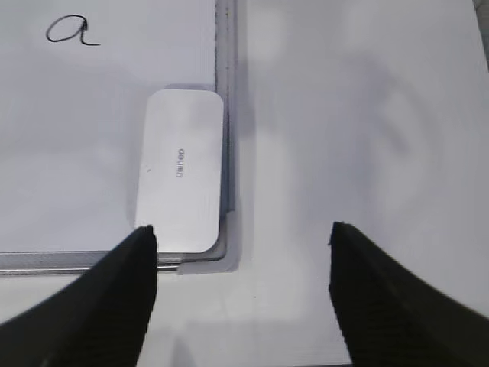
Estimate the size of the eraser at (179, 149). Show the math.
True span ≈ 13.6 cm
Endpoints: (176, 253), (182, 89)
Span in the image = sqrt((182 - 176)^2 + (253 - 89)^2) = 164 px
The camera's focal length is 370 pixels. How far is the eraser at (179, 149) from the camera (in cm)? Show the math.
Depth = focal length * true span / span in the image = 370 * 13.6 / 164 = 30.7 cm
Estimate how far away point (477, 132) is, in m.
0.350
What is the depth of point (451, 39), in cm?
37.4
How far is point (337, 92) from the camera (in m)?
0.351
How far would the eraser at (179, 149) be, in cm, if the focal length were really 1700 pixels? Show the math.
Depth = focal length * true span / span in the image = 1700 * 13.6 / 164 = 141.0 cm
